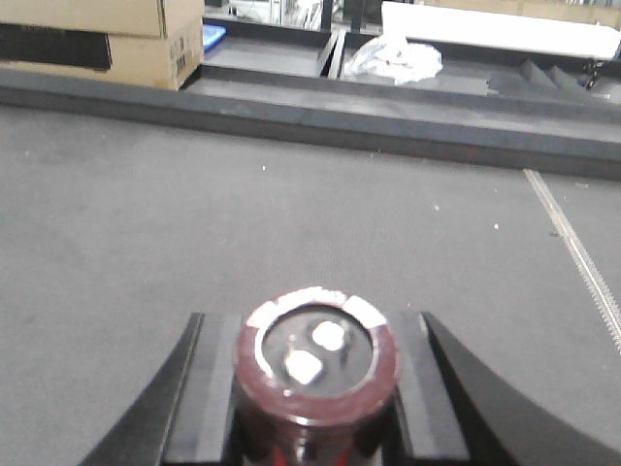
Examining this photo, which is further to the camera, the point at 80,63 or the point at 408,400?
the point at 80,63

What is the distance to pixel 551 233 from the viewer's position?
74.5 cm

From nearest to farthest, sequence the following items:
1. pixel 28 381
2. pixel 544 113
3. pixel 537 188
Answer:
pixel 28 381, pixel 537 188, pixel 544 113

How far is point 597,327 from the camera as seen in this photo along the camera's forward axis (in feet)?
1.93

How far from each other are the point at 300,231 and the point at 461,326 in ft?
0.85

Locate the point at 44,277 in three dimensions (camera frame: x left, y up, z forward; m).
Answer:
(0.323, -0.073, 0.584)

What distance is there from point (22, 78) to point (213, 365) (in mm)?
1019

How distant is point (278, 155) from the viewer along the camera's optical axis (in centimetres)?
88.3

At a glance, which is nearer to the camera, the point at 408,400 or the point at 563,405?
the point at 408,400

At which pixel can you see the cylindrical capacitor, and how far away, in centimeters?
[315, 354], 8.6 centimeters

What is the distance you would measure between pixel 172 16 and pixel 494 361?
0.79m

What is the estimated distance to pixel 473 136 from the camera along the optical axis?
2.894ft

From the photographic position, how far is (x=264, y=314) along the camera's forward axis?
0.09m

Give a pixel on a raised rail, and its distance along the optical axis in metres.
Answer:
(388,120), 0.883 metres

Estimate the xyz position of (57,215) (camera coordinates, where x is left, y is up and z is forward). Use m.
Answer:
(0.361, 0.004, 0.689)

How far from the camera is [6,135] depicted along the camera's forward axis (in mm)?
867

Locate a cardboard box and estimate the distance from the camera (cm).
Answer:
[97, 44], 88.9 cm

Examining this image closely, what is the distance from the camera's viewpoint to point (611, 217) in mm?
791

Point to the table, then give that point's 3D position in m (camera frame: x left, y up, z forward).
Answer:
(146, 222), at (0.236, -0.008, 0.691)

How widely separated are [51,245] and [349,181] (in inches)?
18.28

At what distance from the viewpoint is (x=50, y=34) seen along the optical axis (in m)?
0.89
